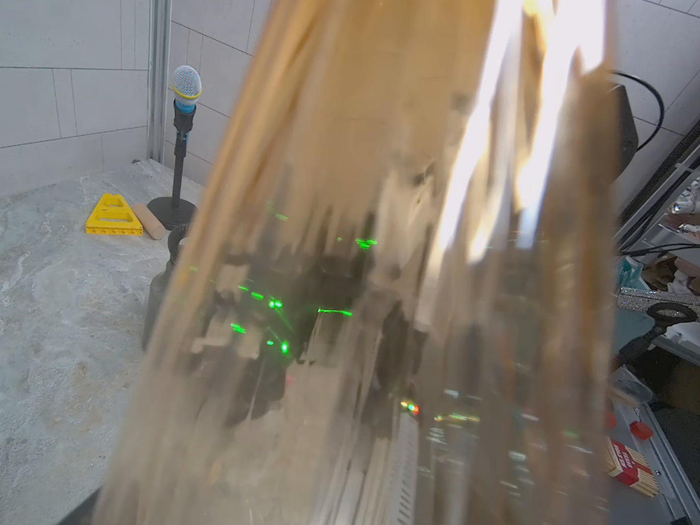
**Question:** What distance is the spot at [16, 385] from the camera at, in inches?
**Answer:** 12 in from the camera.

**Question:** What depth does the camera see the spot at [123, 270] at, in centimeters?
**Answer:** Depth: 51 cm.

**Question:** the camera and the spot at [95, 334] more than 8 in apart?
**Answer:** yes

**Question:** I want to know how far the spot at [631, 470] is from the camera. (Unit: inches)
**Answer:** Roughly 24 in.

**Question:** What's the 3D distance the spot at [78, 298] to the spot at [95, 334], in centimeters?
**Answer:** They're about 7 cm apart.

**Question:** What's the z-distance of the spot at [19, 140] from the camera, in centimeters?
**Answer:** Its depth is about 56 cm.

